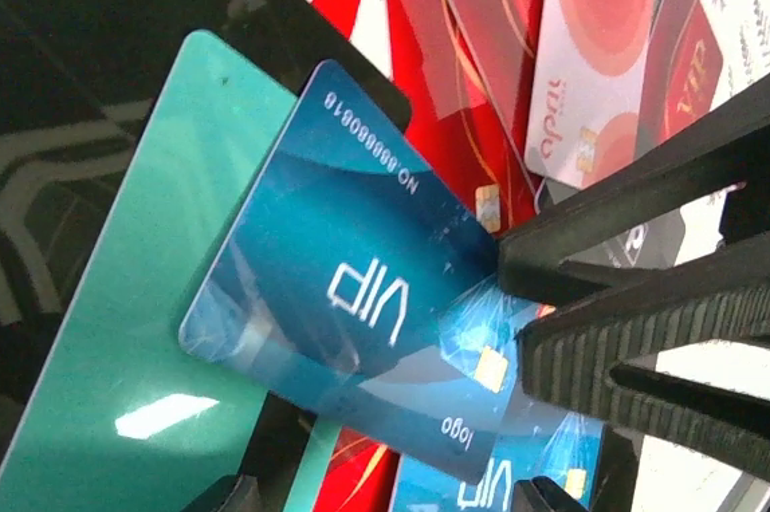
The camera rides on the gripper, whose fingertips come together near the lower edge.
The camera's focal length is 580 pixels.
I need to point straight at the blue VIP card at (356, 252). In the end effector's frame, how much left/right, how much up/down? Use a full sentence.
The sideways and vertical offset from the gripper's axis to the blue VIP card at (356, 252) is 6 mm left and 34 mm up.
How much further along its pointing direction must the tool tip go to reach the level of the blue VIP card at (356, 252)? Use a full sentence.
In the gripper's forward direction, the gap from the tips to the blue VIP card at (356, 252) measures 29 mm.
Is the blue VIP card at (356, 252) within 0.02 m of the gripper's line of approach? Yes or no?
No.
